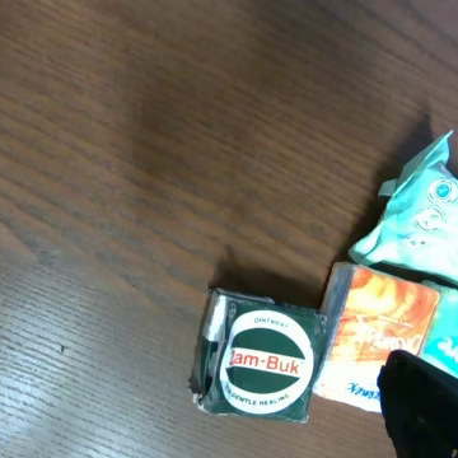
Not the length, the width: how wide is the green Zam-Buk box (metres)? Roughly is fine. Return JSON.
Answer: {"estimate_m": 0.06}
What is the Euclidean distance between the pale green wipes packet located at (443,235) and the green Zam-Buk box located at (262,341) (metres)? Roughly is fine. Return JSON.
Answer: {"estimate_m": 0.11}
